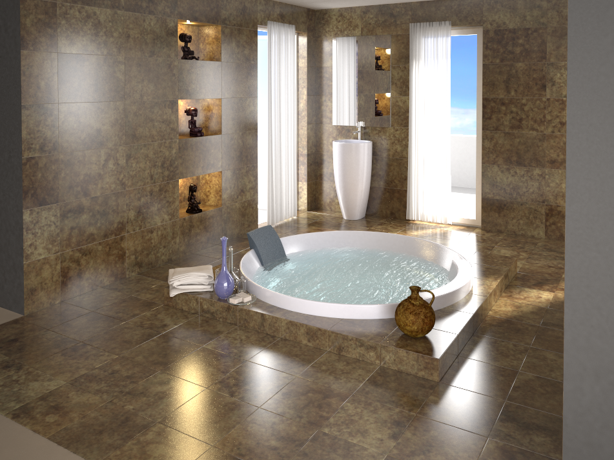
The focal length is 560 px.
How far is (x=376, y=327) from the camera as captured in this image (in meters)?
3.51

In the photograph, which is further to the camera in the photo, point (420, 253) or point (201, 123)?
point (201, 123)

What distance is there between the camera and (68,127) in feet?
13.1

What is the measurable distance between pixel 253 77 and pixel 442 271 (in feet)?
8.98

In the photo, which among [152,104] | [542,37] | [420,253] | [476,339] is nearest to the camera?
[476,339]

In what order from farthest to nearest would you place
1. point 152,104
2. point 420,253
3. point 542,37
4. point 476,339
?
point 542,37
point 420,253
point 152,104
point 476,339

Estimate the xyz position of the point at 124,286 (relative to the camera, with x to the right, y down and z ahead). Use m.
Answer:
(-1.41, 0.41, 4.55)

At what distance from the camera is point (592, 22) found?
1.83 meters

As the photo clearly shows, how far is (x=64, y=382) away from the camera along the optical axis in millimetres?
3195

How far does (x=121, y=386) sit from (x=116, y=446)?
1.64 feet

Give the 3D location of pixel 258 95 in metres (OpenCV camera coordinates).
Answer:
(-0.62, -1.67, 6.88)

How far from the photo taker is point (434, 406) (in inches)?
117

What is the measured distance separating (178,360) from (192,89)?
2.55m

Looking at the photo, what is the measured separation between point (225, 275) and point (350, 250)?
5.03 ft

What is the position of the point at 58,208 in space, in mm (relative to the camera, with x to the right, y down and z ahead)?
(-1768, -157, 4063)

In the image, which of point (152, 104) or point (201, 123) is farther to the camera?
point (201, 123)

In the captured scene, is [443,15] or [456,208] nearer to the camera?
[443,15]

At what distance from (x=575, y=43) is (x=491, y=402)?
1843mm

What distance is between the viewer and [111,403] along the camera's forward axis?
3.00 meters

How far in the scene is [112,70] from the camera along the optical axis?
4.20m

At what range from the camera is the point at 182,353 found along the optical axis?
11.5 ft

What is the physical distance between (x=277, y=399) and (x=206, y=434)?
1.35 ft

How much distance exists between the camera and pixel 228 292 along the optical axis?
3.91 metres
